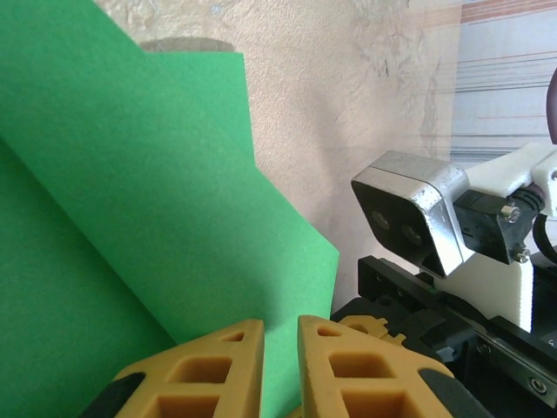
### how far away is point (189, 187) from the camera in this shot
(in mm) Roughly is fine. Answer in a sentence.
Its depth is about 81 mm.

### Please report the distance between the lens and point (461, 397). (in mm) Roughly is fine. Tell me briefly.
55 mm from the camera.

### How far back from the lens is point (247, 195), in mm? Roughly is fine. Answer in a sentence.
That's 91 mm.

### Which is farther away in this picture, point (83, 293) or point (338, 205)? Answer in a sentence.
It would be point (338, 205).

